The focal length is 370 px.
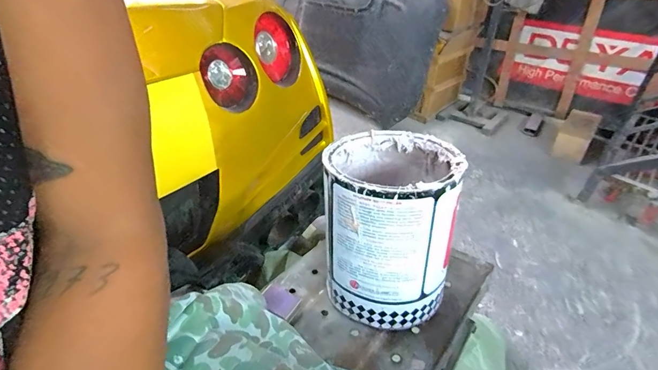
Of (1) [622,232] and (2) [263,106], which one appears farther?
(1) [622,232]

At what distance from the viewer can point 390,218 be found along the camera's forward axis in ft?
1.262

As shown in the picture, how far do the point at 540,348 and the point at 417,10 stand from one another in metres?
1.989

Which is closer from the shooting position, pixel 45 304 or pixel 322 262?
pixel 45 304

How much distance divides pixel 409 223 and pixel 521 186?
6.386ft

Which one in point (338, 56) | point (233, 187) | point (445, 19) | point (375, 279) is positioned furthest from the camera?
point (338, 56)

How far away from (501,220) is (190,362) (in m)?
1.817

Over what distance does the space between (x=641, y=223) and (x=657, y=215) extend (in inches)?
4.27

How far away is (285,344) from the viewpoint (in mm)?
361

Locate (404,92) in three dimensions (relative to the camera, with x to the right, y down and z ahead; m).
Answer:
(0.507, -0.623, 2.460)

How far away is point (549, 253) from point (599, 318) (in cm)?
33.1

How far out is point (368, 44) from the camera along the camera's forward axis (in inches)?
98.56

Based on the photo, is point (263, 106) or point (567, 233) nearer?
point (263, 106)

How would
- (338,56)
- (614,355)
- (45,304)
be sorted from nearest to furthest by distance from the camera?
1. (45,304)
2. (614,355)
3. (338,56)

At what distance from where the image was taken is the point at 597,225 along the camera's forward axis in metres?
1.821

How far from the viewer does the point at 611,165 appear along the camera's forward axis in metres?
1.800

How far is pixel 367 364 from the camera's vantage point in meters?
0.434

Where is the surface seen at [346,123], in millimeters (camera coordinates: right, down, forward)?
(123, -430, 2556)

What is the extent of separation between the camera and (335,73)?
263.2 centimetres

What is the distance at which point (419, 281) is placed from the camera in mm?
428

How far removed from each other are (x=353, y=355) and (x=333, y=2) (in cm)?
260.2

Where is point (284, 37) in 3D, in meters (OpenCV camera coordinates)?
(-0.140, -0.465, 1.153)

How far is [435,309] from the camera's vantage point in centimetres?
48.3
